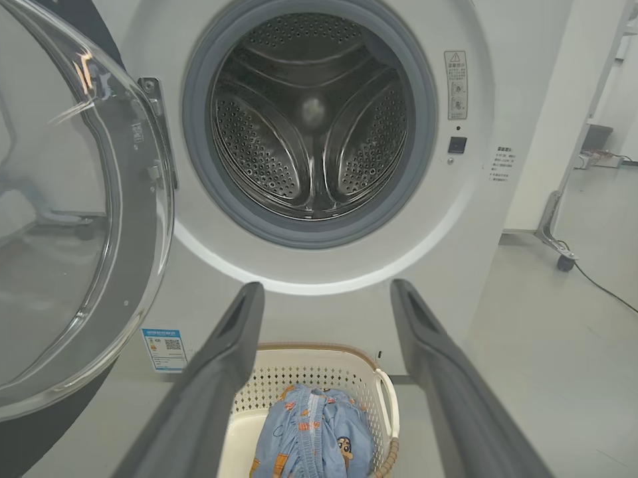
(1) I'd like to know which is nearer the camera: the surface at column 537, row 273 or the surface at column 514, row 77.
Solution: the surface at column 514, row 77
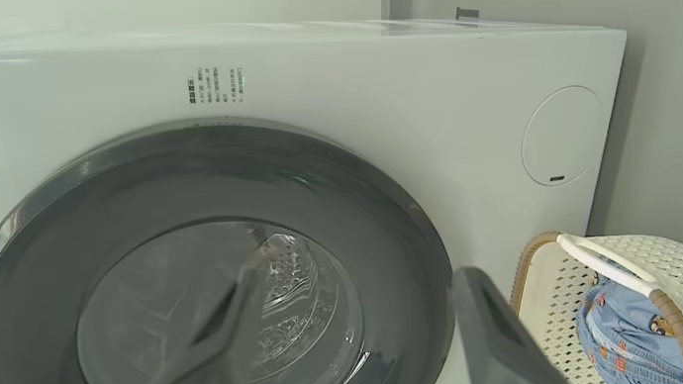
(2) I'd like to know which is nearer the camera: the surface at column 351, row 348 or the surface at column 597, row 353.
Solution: the surface at column 597, row 353
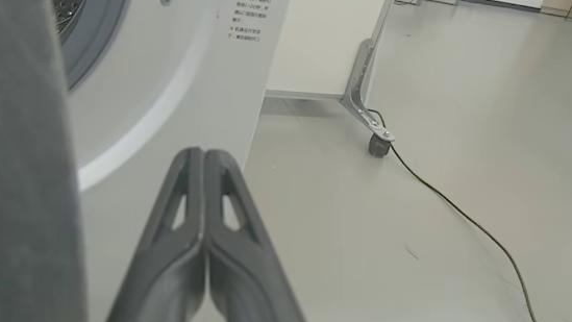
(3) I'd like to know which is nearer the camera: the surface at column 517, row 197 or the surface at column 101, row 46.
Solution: the surface at column 101, row 46
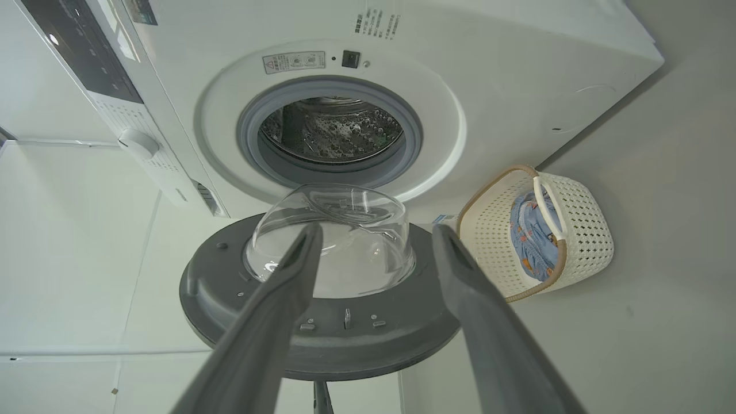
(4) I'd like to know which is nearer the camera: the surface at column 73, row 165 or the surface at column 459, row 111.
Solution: the surface at column 459, row 111
